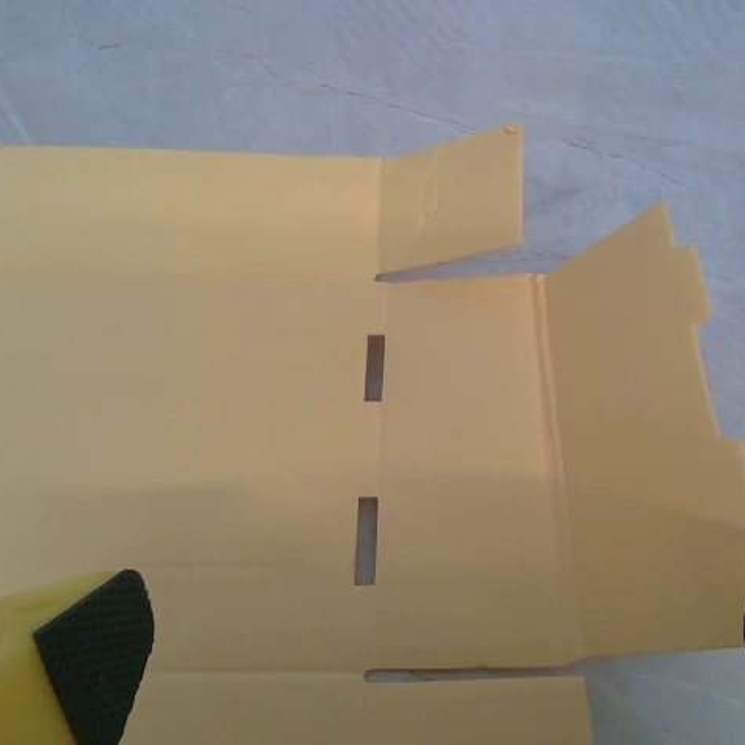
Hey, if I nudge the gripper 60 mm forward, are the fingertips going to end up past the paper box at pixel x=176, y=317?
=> No.
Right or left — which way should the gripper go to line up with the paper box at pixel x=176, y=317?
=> left
